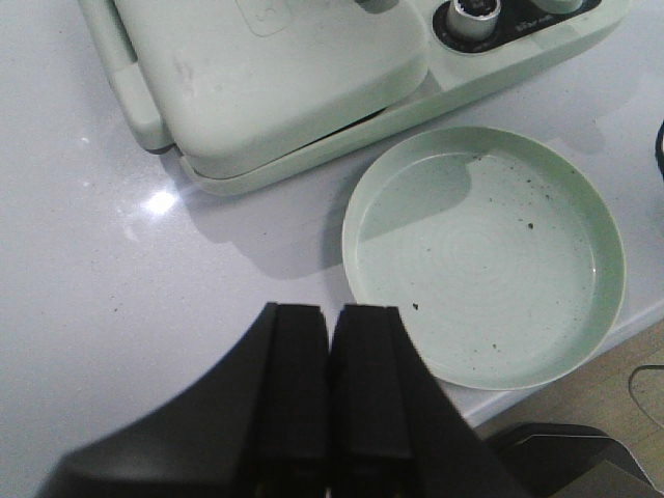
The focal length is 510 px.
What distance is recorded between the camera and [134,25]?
1.040 ft

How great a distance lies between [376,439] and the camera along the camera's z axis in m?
0.072

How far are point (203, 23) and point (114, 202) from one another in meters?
0.146

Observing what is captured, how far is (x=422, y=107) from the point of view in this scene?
13.44 inches

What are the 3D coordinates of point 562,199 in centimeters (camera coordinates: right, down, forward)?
(16.4, -1.9, 36.5)

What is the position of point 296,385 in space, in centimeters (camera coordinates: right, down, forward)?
(-0.6, 2.7, 8.5)

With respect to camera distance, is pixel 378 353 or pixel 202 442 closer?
pixel 202 442

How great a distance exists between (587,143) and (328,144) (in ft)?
0.682

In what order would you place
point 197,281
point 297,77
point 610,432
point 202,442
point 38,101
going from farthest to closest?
point 610,432 > point 38,101 > point 197,281 > point 297,77 > point 202,442

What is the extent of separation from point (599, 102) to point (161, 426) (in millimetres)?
430

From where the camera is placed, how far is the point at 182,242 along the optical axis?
0.359 m

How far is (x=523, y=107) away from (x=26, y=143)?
38.4 cm

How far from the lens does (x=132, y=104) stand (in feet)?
1.012

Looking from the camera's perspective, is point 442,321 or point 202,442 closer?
point 202,442

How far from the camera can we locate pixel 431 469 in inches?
2.64

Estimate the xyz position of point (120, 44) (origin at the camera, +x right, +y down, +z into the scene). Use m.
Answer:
(-0.137, -0.118, 0.332)

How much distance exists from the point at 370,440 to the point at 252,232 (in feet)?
0.980

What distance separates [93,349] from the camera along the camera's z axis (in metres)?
0.329

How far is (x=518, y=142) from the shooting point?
37.0cm

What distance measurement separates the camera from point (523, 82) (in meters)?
0.412

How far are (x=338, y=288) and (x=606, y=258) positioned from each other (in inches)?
7.07

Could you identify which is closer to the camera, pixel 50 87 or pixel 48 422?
pixel 48 422

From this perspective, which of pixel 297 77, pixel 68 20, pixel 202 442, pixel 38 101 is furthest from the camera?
pixel 68 20
